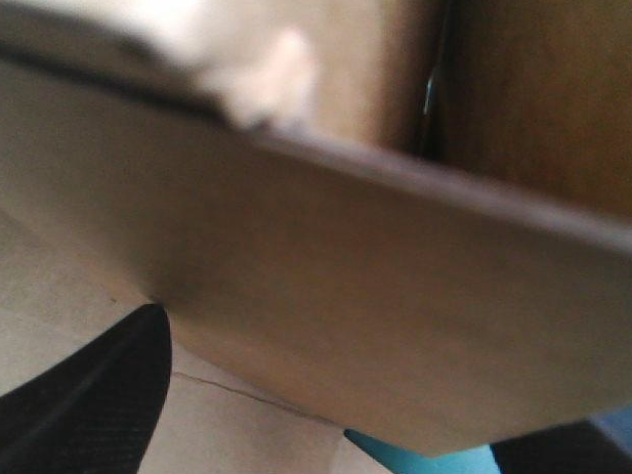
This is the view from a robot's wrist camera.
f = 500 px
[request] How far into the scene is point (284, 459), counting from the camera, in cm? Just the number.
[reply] 19.7
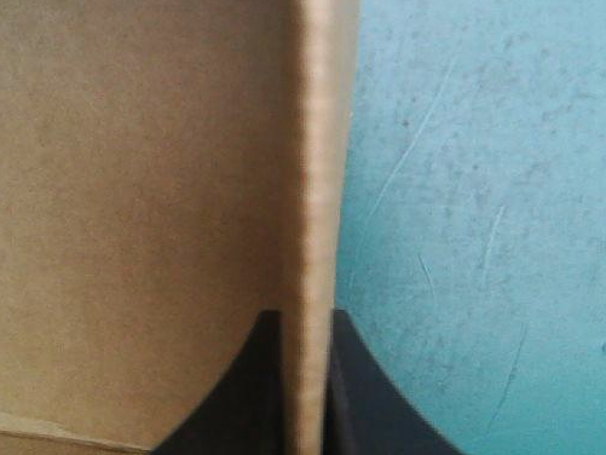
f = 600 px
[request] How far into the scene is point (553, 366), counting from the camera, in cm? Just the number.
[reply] 23.7
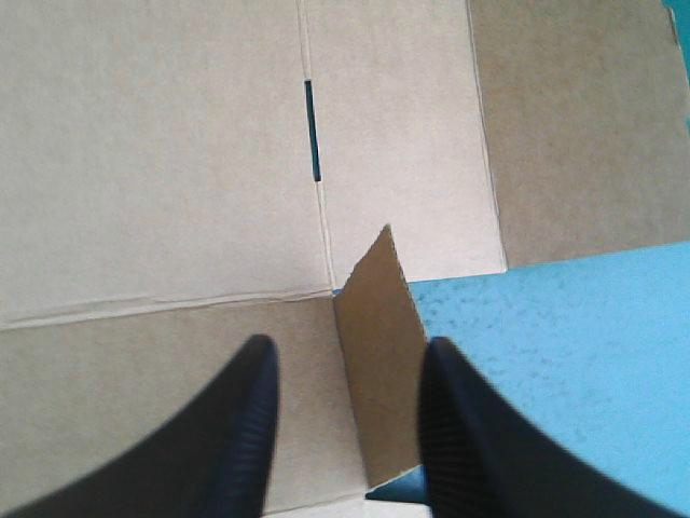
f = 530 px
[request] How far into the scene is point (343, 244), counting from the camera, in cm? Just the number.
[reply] 29.5
